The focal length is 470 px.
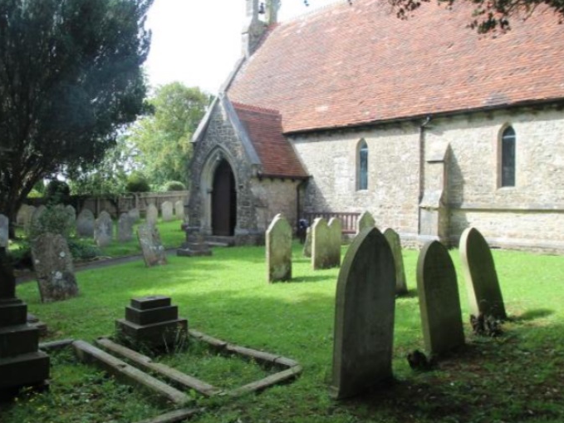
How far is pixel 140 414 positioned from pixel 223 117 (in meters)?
15.1

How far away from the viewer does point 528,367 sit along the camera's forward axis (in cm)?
467

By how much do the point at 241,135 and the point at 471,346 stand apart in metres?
13.3

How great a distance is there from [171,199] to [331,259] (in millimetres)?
22517

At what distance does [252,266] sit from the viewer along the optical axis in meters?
12.4

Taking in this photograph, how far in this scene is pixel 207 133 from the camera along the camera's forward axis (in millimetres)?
18358

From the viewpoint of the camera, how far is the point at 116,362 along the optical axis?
4.84 metres

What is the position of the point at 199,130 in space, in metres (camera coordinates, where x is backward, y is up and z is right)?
(-18.52, 3.22, -3.28)

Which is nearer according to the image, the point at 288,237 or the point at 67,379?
the point at 67,379

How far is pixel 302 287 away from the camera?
9355 millimetres

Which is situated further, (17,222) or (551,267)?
(17,222)

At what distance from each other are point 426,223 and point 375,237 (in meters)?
12.1

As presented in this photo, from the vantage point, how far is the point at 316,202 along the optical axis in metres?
19.1

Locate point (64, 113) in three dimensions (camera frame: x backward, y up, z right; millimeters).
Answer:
(-16139, 3463, -7690)

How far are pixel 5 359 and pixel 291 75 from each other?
63.9ft

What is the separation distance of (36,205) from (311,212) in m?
16.3

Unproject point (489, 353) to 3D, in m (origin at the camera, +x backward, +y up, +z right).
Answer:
(-5.12, -1.50, 2.18)

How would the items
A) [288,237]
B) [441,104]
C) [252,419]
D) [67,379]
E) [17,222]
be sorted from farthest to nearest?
1. [17,222]
2. [441,104]
3. [288,237]
4. [67,379]
5. [252,419]

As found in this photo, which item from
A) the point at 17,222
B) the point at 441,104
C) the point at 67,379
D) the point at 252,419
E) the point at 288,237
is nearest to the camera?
the point at 252,419

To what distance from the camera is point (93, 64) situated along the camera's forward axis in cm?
1691

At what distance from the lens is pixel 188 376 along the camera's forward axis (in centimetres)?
447

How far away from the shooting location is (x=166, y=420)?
3543mm

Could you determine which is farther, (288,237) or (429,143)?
(429,143)
